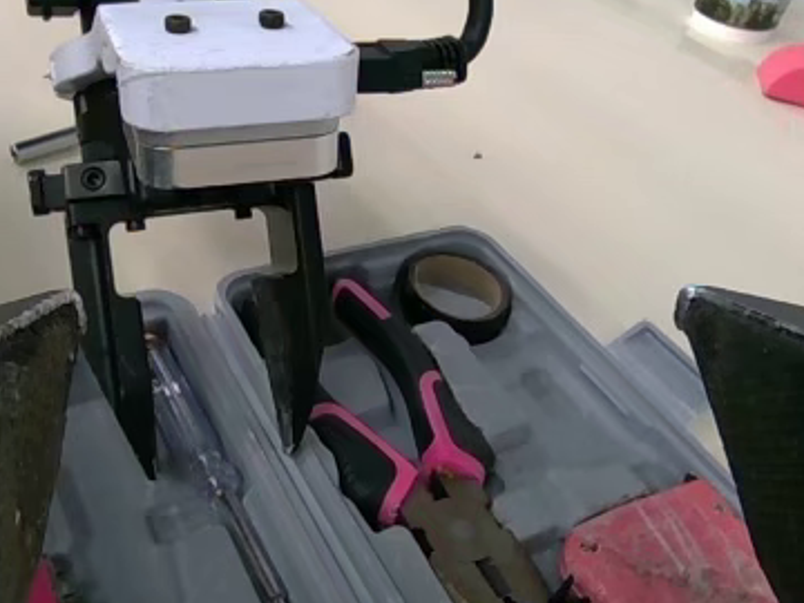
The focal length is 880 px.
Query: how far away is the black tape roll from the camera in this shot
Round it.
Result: 33 centimeters
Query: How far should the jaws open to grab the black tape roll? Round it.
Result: 4 centimeters
